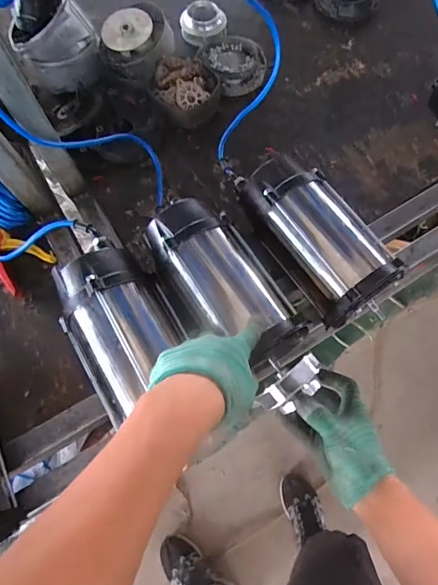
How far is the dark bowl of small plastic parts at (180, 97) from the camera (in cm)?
71.5
